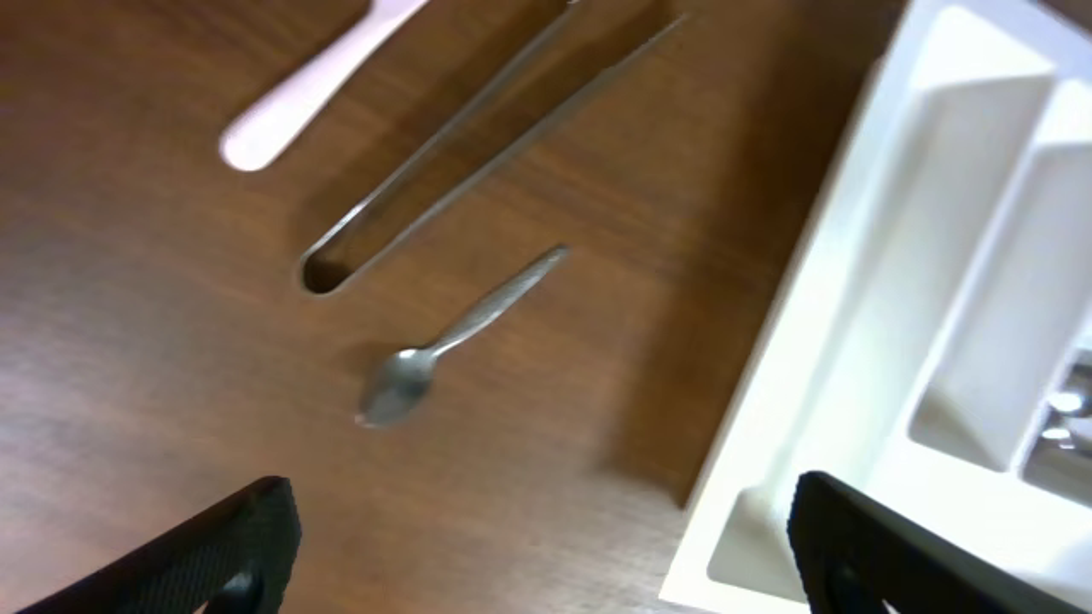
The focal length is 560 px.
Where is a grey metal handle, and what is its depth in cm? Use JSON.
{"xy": [505, 295], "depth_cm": 28.7}
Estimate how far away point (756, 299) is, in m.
0.315
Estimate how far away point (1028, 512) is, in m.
0.373
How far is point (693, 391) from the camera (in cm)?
31.5
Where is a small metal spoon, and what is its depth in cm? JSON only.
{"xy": [403, 381], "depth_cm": 28.3}
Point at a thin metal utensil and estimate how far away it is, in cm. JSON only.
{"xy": [608, 74], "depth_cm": 28.2}
